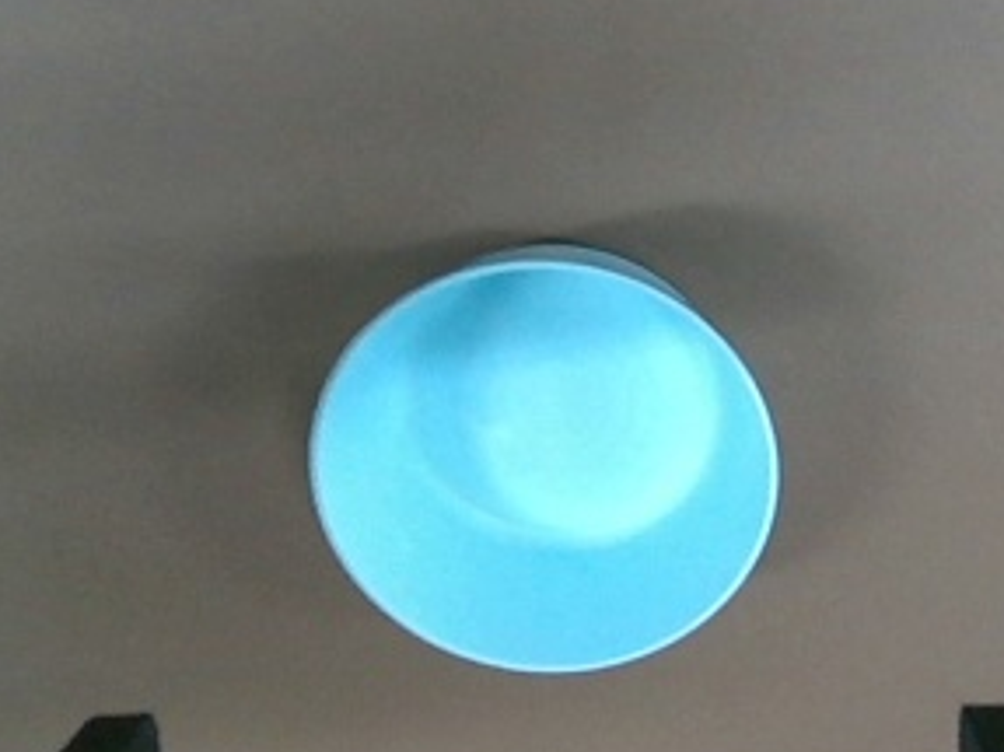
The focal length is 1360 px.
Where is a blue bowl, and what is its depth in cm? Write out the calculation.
Position in the image: (540, 445)
Edges: (389, 312), (698, 621)
Apparent span = √((698 - 389)² + (621 - 312)²) = 437 px
Physical span ≈ 12.0 cm
Depth = focal length · physical span / apparent span = 1360 · 12.0 / 437 = 37.3 cm
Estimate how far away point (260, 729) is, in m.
0.437
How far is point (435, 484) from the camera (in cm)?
39.3
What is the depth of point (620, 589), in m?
0.389
